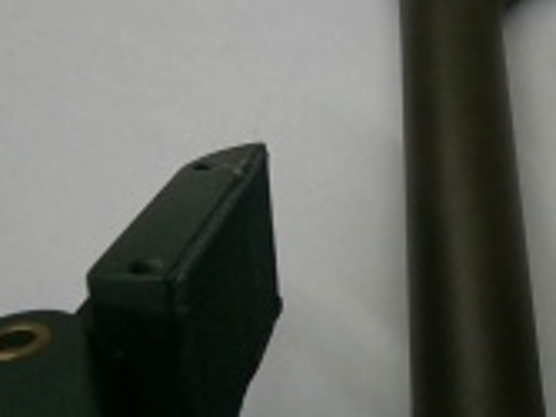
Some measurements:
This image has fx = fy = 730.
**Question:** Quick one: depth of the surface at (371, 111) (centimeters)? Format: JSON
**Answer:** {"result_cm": 14}

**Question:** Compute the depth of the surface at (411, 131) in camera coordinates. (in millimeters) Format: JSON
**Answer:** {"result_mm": 120}

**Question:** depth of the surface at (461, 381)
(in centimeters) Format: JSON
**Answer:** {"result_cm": 9}

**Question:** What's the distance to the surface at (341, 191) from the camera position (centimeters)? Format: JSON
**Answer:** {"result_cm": 13}

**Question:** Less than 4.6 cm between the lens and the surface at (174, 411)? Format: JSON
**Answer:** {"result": false}

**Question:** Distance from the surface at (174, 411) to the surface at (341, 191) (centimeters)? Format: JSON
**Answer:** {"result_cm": 7}

